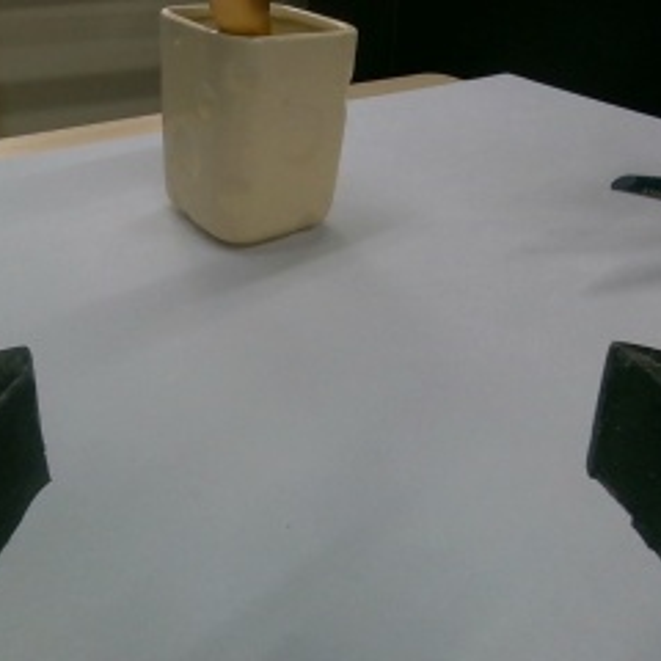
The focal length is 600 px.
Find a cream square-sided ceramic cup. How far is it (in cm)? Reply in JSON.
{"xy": [254, 89], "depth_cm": 27.5}
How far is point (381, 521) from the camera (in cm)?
19.5
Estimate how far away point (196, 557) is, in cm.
18.1
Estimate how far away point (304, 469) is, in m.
0.210
